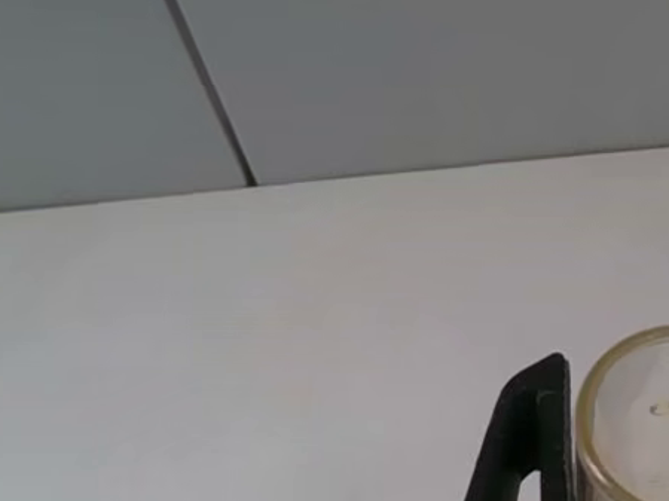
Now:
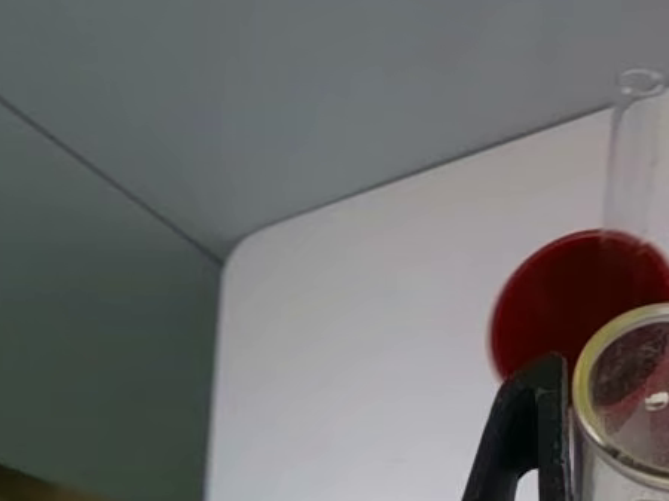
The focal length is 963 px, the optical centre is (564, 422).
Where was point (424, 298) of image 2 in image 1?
out of view
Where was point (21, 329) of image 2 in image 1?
out of view
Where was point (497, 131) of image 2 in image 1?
out of view
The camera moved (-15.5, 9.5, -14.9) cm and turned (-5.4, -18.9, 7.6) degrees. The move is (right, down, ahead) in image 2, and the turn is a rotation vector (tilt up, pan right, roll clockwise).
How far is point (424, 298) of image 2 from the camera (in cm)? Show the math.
Same point in image 1: out of view, so can't triangulate
Estimated depth ≈ 54.7 cm
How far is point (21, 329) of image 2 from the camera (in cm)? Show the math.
Same point in image 1: out of view, so can't triangulate
Estimated depth ≈ 71.4 cm
